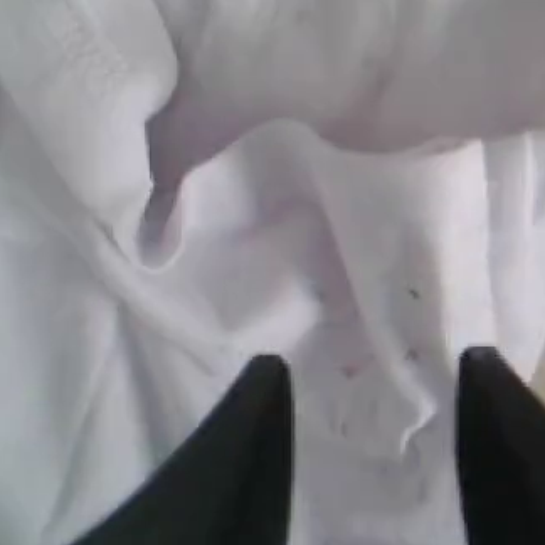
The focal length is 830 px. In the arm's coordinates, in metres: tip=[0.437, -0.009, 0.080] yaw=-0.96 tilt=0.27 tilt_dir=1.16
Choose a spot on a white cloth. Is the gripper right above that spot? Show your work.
White cloth: pixel (285, 108)
Going straight down, the gripper lands at: (416, 302)
Gap right in the picture ≈ -0.032 m
Gap up in the picture ≈ 0.043 m
Picture right, in the arm's axes = (cos(yaw), sin(yaw)) = (cos(-0.96), sin(-0.96)) = (0.574, -0.819)
Picture up, in the arm's axes = (-sin(yaw), cos(yaw)) = (0.819, 0.574)
Move = gap right × picture right + gap up × picture up = -0.032 × (0.574, -0.819) + 0.043 × (0.819, 0.574) = (0.017, 0.051) m
Goal = tip + move = (0.437, -0.009) + (0.017, 0.051) = (0.454, 0.042) m
Distance to move = √(0.017² + 0.051²) = 0.054 m
Lined up (within 0.02 m)? 0.054 ≥ 0.02, so no
